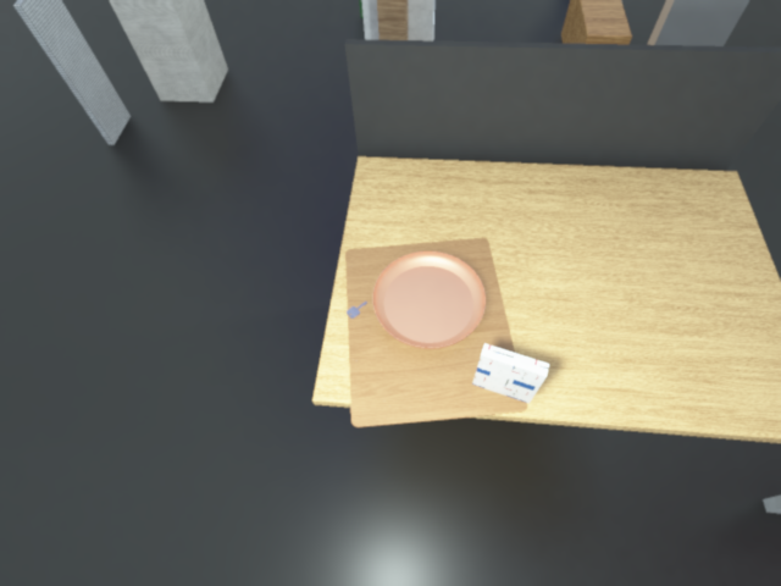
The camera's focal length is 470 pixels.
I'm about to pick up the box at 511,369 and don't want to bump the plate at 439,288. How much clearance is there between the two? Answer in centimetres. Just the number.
6.8
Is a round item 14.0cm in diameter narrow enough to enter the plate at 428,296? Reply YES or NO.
YES.
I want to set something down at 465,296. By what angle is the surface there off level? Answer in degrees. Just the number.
1
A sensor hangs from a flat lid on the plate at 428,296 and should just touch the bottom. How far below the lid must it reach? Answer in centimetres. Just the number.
2.6
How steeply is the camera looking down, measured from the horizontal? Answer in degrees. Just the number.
58
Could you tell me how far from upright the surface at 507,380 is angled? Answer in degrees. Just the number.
0
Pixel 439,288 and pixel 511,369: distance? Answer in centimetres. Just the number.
29.3
